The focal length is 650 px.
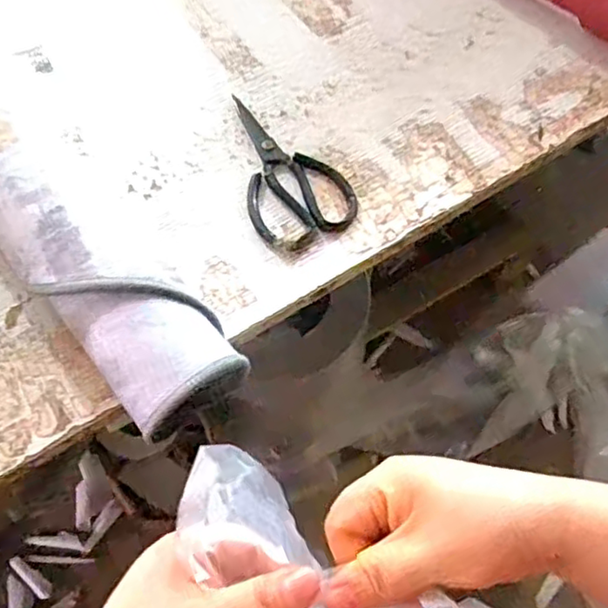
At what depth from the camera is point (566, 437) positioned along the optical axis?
1.274m

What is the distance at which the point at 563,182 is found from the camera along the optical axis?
162.2cm

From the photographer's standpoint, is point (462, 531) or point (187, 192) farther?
point (187, 192)

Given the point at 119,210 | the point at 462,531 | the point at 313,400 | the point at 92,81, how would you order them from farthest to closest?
the point at 313,400 → the point at 92,81 → the point at 119,210 → the point at 462,531

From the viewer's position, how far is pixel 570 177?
1.616 metres

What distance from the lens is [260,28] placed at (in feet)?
2.532

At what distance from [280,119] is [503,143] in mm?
236

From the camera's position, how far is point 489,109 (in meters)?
0.698

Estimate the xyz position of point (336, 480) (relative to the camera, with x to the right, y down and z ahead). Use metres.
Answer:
(0.062, 0.333, 1.226)

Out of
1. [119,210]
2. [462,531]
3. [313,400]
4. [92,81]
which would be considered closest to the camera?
[462,531]

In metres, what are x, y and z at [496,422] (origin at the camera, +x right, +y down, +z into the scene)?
(0.385, 0.237, 1.297)

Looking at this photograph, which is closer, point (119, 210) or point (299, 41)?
point (119, 210)

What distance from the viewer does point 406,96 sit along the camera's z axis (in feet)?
2.360

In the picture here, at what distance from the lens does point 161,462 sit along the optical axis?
1095 millimetres

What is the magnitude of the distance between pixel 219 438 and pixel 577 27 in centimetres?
80.9

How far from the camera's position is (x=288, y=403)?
1202mm

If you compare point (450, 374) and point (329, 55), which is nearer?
point (329, 55)

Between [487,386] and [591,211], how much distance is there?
1.946 feet

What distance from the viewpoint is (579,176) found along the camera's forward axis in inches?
63.21

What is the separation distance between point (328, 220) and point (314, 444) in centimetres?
67.6

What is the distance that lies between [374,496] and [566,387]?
3.630 feet

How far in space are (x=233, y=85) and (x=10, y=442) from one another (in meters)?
0.441

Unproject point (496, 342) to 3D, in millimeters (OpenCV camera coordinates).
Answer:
(392, 79, 1319)
